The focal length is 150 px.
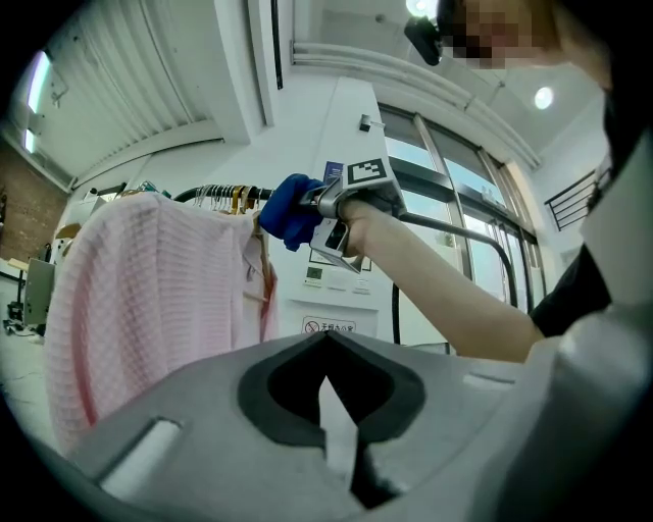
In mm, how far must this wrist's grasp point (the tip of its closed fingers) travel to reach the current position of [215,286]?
109

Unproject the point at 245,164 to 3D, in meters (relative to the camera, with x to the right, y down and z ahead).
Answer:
(-0.537, -0.631, 0.864)

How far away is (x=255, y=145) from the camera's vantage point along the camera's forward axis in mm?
923

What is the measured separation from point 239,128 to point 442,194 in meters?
1.960

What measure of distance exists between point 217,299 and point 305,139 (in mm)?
1249

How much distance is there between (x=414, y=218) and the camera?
322mm

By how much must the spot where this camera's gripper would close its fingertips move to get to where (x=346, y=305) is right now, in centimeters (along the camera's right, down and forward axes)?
(8.4, 15.6, 56.0)

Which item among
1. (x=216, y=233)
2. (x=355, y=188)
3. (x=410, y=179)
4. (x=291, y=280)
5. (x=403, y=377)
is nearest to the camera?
(x=403, y=377)

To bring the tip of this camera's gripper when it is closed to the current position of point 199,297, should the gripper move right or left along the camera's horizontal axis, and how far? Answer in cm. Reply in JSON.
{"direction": "left", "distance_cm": 10.2}

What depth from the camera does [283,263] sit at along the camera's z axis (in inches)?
27.38

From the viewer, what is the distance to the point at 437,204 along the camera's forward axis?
1.391 metres

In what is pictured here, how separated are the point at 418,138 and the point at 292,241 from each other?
290.5cm

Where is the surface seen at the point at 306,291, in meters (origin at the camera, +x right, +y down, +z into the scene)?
(-0.086, 0.143, 0.670)

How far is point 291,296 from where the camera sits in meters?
0.662

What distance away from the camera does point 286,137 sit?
961 millimetres

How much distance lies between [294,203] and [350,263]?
143mm

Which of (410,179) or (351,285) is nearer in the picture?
(351,285)

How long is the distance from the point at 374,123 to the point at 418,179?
2.239 ft

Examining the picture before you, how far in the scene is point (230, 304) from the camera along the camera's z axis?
0.451ft

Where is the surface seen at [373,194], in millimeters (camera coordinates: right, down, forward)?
(66, -89, 196)

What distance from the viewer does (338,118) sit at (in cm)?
107.3

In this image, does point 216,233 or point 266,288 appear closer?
point 216,233

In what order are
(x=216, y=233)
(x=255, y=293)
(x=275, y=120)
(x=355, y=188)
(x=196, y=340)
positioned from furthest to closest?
(x=275, y=120) → (x=255, y=293) → (x=355, y=188) → (x=216, y=233) → (x=196, y=340)

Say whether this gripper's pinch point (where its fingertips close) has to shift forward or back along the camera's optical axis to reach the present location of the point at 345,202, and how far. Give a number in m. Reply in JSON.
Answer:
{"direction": "forward", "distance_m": 0.085}

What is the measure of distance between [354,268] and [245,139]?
4.246 feet

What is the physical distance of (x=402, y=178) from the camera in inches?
51.95

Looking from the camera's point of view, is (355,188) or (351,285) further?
(351,285)
